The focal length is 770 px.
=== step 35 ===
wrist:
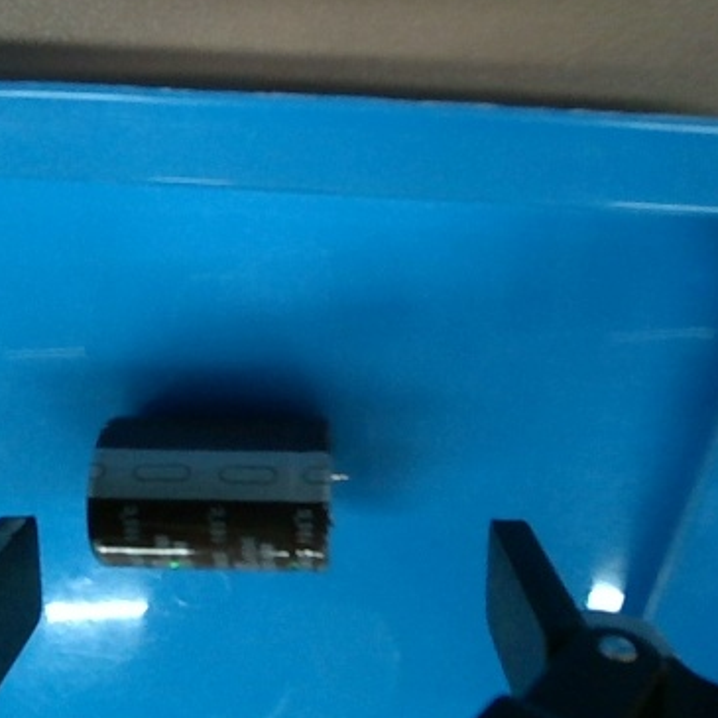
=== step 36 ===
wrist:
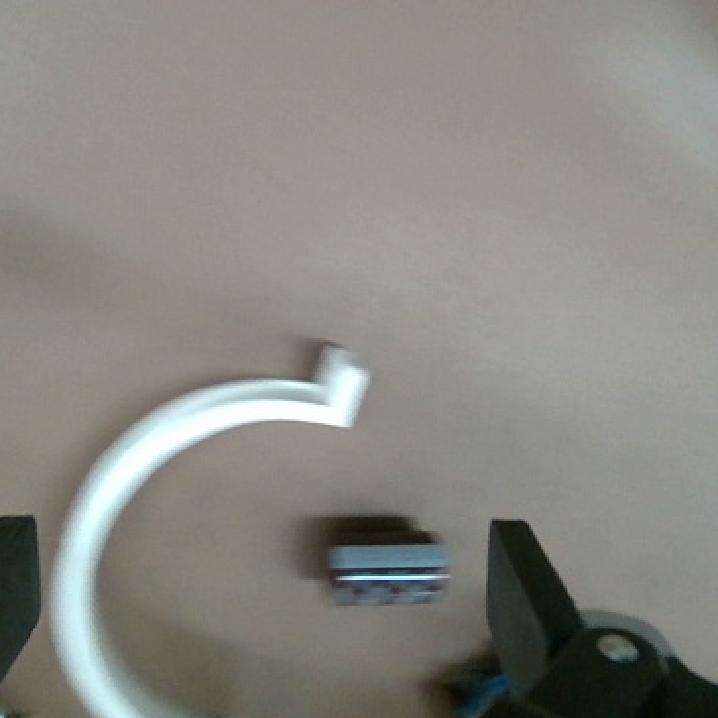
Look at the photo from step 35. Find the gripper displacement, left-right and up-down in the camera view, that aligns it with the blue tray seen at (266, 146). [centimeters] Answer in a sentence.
Slide 0.4 centimeters to the right and 8.5 centimeters up.
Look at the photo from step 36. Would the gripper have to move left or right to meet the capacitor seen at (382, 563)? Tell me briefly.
Right.
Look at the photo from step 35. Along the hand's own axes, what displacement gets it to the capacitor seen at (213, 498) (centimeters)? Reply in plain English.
Looks like 0.8 centimeters to the left, 2.2 centimeters up and 1.9 centimeters back.
